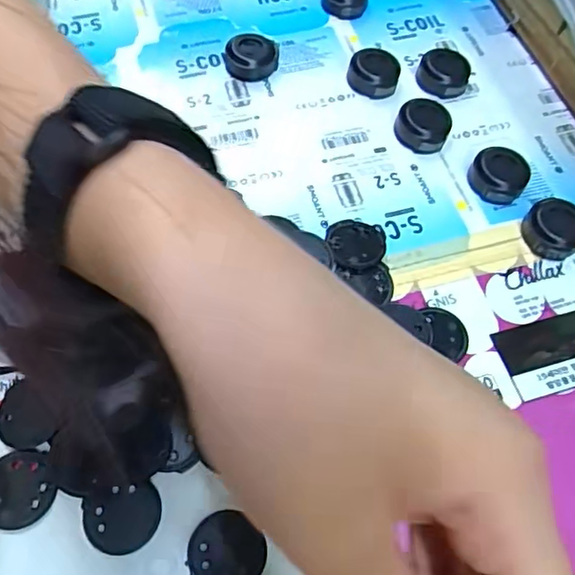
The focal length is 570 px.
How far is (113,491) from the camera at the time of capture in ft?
0.750

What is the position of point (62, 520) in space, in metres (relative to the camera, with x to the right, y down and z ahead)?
(-0.087, 0.090, 0.223)

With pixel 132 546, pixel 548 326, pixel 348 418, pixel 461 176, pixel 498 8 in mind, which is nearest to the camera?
pixel 348 418

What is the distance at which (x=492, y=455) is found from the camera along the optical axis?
0.349ft

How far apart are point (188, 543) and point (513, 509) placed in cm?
15.3

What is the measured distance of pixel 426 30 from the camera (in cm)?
36.8

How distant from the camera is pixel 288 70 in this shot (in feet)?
1.141

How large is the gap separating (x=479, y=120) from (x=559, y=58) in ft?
0.199

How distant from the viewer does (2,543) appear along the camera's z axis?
0.218 metres

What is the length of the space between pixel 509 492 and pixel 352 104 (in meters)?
0.273

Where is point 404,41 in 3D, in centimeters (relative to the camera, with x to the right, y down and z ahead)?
(7.4, -15.6, 36.4)

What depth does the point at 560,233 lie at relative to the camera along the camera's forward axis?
11.26 inches

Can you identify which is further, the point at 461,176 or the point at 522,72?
the point at 522,72

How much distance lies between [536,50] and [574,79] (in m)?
0.042

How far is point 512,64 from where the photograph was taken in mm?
353

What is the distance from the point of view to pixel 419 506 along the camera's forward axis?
105 mm

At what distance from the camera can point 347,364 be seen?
4.08 inches

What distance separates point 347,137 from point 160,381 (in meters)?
0.199

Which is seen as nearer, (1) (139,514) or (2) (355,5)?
(1) (139,514)

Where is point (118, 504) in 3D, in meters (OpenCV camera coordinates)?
(-0.067, 0.086, 0.228)

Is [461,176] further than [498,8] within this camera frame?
No

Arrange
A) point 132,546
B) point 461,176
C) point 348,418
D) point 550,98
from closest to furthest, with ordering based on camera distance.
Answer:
point 348,418 < point 132,546 < point 461,176 < point 550,98

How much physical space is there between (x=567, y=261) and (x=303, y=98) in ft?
0.555
